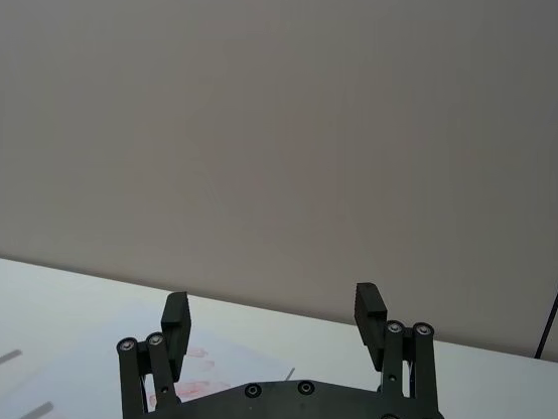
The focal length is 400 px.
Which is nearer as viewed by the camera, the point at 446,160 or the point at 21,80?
the point at 446,160

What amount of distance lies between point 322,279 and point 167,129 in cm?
22.8

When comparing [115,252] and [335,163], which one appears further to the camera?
[115,252]

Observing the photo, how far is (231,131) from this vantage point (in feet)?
1.256

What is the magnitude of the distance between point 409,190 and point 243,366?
9.02 inches

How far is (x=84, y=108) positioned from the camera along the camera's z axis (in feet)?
1.345

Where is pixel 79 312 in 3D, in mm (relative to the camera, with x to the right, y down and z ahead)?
(-226, 117, 440)

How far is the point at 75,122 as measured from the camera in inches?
16.57

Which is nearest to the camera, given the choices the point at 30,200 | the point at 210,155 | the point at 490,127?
the point at 490,127

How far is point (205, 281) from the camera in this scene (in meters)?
0.477

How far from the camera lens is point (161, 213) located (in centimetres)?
44.7

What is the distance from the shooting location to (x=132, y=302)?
1.505 feet

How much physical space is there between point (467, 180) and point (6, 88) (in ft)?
1.598

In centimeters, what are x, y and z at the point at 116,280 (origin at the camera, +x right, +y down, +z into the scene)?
(-20.6, 9.0, 49.6)

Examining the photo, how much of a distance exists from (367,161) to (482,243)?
0.131 metres

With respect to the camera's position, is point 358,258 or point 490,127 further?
point 358,258

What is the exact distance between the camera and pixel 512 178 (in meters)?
0.341

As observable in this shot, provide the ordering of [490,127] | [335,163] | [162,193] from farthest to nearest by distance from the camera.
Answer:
[162,193]
[335,163]
[490,127]

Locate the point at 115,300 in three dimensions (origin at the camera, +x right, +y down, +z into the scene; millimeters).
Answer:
(-193, 107, 461)

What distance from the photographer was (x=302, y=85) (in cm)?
34.7

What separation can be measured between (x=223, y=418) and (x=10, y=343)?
0.407 metres

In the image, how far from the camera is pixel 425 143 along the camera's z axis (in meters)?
0.345

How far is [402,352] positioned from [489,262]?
28.8cm
